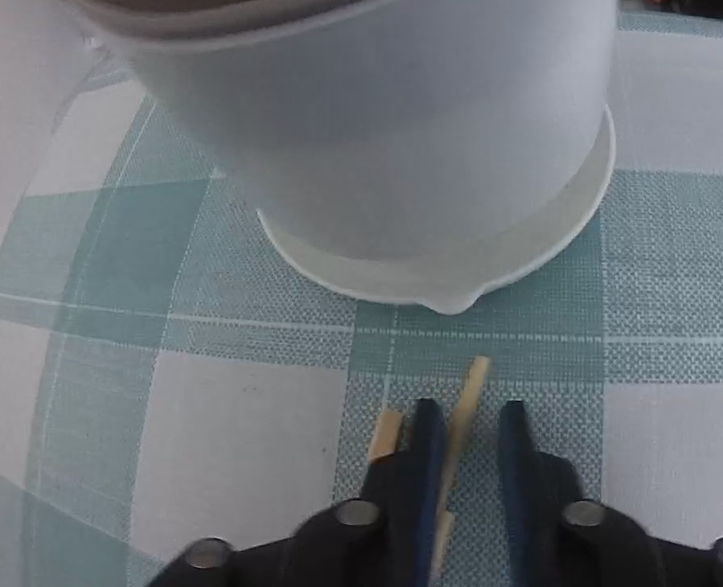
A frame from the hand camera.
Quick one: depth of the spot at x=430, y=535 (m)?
0.078 metres
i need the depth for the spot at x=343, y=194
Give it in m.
0.091 metres
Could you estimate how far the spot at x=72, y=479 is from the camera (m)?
0.159 metres
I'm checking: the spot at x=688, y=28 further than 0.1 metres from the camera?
Yes
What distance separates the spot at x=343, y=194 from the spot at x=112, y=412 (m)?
0.131 metres
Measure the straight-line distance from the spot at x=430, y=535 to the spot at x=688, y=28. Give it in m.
0.209 metres
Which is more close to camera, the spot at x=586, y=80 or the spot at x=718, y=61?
The spot at x=586, y=80
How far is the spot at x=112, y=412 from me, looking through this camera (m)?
0.164 metres
